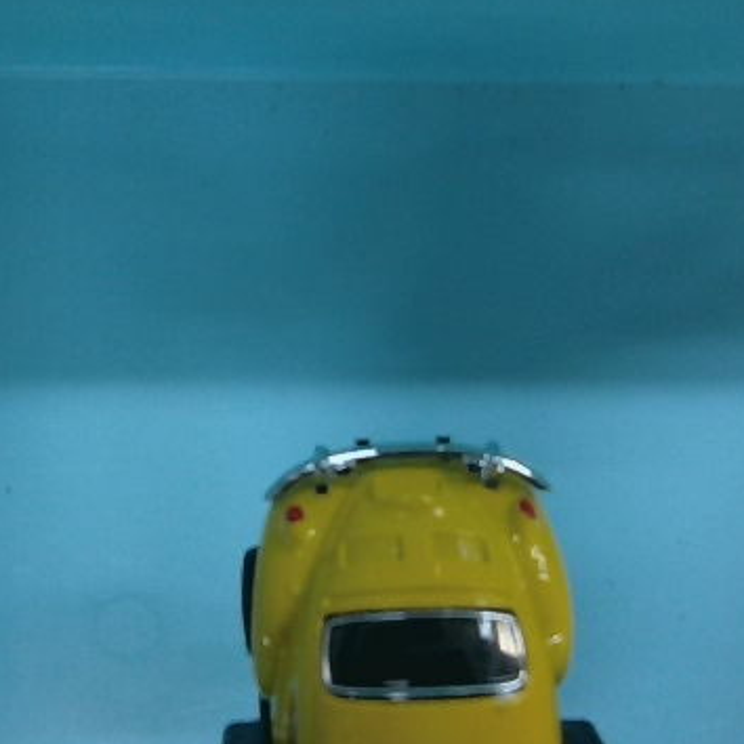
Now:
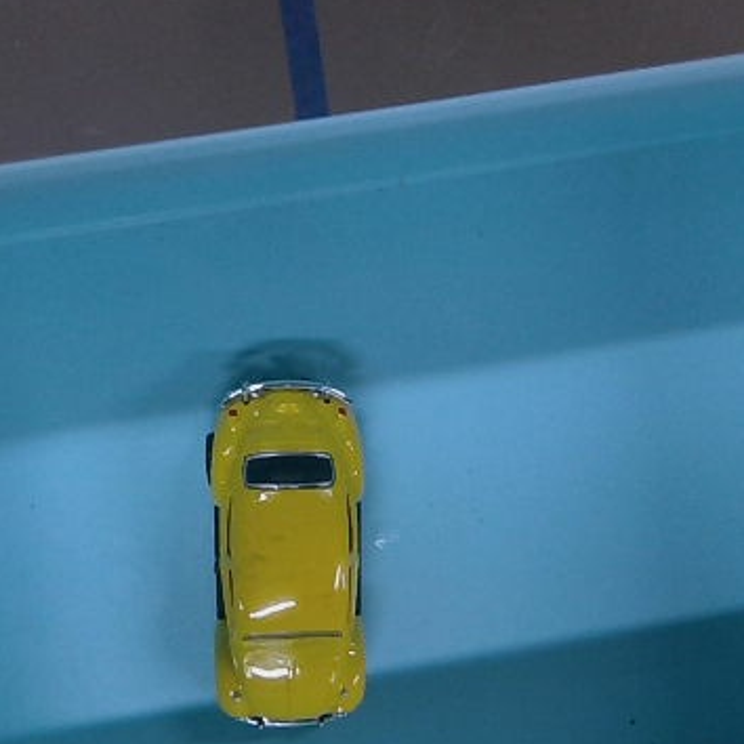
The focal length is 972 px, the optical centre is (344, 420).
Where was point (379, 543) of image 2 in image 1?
hidden
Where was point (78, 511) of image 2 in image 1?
[74, 510]
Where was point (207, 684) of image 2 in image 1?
out of view
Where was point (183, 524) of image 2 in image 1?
[228, 555]
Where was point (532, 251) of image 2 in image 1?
out of view
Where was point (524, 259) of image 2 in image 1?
out of view
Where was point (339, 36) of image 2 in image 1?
out of view
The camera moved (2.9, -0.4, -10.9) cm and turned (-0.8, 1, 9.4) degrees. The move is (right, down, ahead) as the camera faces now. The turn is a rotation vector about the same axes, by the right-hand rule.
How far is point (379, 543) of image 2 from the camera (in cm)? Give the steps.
Same point in image 1: hidden, so can't triangulate
Depth ≈ 31.8 cm
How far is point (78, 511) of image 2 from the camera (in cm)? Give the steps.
Same point in image 1: (74, 510)
Lens distortion: small
With the camera's turn undone = (74, 510) rotated by (0.8, -1, -9.4) degrees = (73, 541)
Shift in y = 541 − 511 = 30 px
Pixels from centre = 541 − 420 = 121 px
Depth = (focal length × move down − pixels from centre × move ahead) ÷ shift = (972 × (-0.4) − 121 × (-10.9)) ÷ 30 = (-388.8 − (-1318.9)) ÷ 30 = 930.1 ÷ 30 = 31.0 cm
